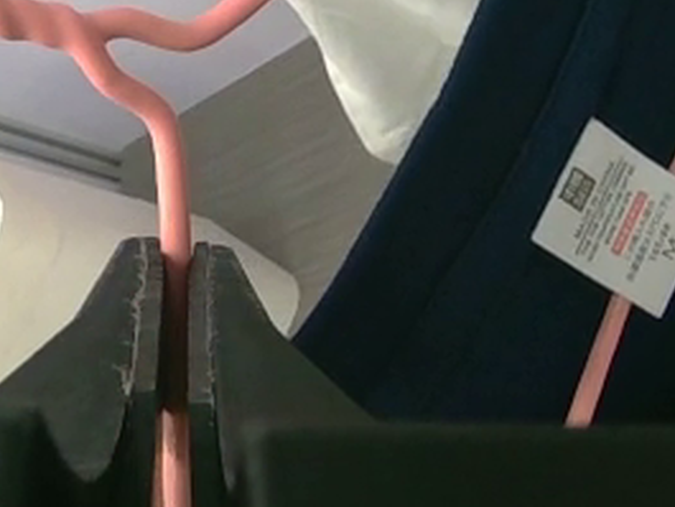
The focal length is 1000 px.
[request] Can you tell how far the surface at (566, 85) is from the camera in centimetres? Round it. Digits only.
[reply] 19
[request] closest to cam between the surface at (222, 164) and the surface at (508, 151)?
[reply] surface at (508, 151)
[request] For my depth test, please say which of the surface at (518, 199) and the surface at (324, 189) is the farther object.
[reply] surface at (324, 189)
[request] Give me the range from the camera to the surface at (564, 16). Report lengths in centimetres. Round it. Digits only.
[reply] 19
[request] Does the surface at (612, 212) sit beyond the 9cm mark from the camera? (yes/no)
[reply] Yes.
